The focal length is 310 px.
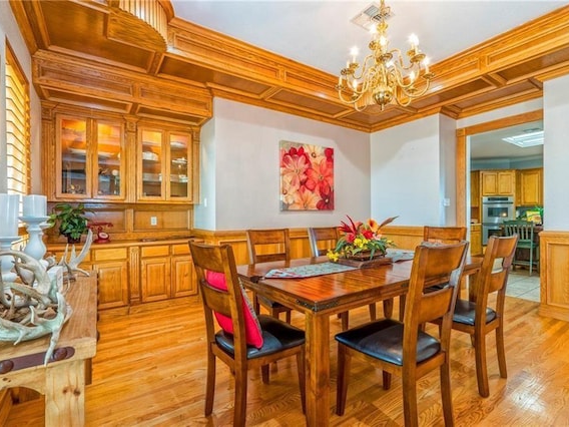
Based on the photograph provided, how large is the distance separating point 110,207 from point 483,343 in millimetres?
3930

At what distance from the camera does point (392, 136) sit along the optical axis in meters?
4.76

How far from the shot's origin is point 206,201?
3847 mm

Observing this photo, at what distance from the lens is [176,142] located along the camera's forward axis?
3.97 m

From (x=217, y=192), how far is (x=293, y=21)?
1940 mm

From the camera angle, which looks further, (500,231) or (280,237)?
(500,231)

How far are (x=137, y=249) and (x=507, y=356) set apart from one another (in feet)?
11.8

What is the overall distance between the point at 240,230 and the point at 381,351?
2.59 metres

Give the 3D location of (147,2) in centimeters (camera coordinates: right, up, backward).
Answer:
(-103, 159, -236)

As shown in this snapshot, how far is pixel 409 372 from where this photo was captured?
1356mm

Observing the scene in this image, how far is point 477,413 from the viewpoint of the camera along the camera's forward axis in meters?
1.65

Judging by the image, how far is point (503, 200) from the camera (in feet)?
23.2

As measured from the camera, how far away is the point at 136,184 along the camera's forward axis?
12.1 ft

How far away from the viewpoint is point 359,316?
3.22m

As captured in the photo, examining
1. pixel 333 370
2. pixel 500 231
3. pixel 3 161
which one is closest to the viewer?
pixel 3 161

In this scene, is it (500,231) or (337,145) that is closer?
(337,145)

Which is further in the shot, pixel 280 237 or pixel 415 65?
pixel 415 65

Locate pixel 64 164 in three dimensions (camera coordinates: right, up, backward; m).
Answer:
(-2.32, 0.52, -3.36)

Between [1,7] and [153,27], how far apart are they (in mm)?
906

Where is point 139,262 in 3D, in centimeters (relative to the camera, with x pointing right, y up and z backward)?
(-159, -53, -346)

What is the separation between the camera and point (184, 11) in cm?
262

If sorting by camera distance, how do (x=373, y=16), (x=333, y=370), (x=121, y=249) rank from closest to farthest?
(x=333, y=370) < (x=373, y=16) < (x=121, y=249)

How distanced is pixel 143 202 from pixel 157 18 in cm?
203
